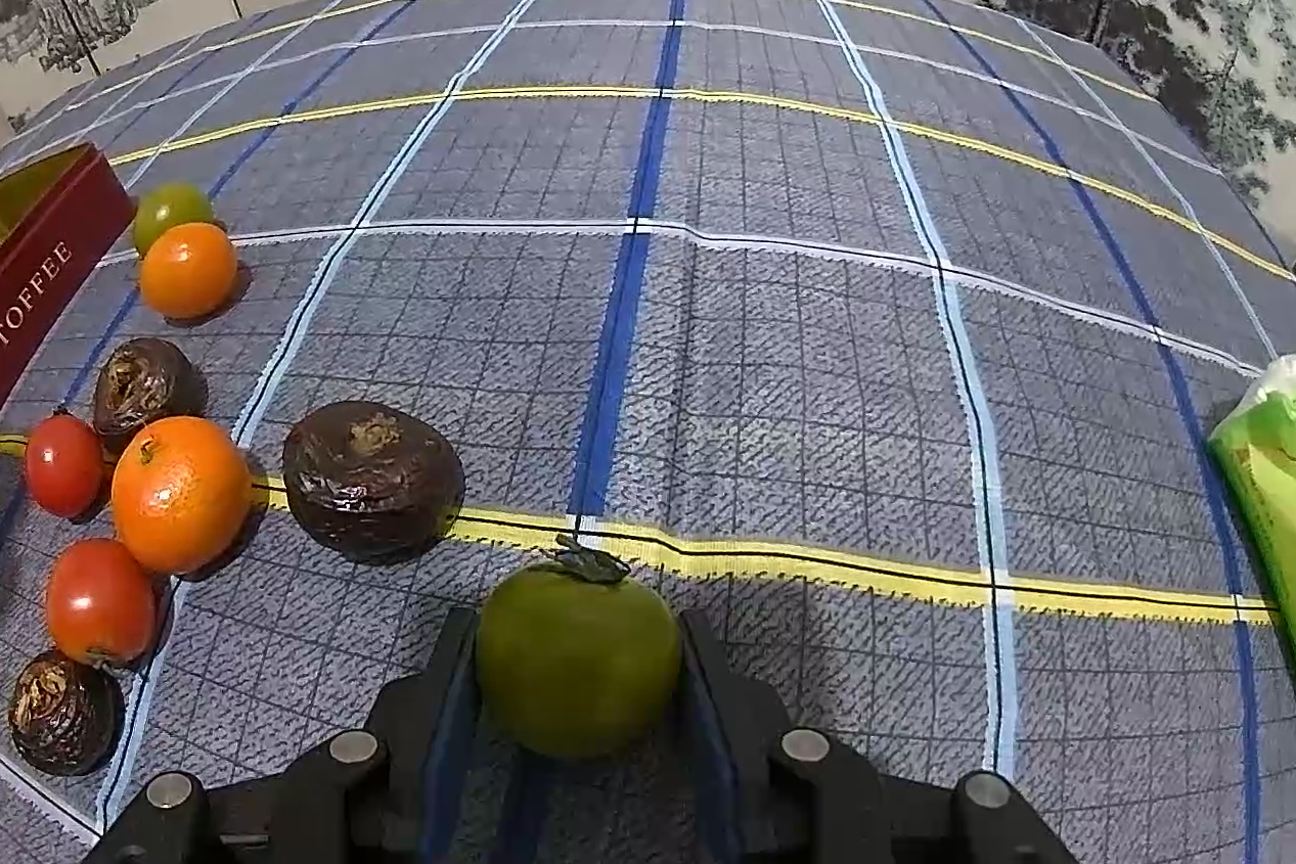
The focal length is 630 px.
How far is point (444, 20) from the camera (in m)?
0.341
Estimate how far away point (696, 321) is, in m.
0.172
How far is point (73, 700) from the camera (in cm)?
11.2
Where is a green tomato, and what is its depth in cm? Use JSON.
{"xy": [578, 658], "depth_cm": 9.7}
